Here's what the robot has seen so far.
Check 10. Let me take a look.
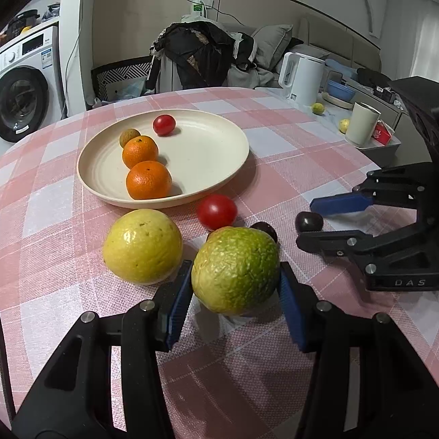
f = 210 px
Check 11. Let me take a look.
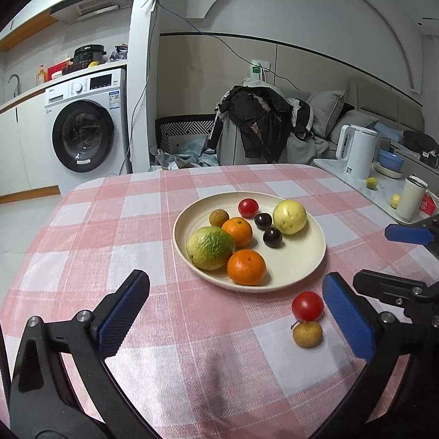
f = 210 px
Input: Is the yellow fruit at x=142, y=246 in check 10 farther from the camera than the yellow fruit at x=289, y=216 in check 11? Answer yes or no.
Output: no
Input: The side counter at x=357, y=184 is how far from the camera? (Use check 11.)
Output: approx. 72.1 cm
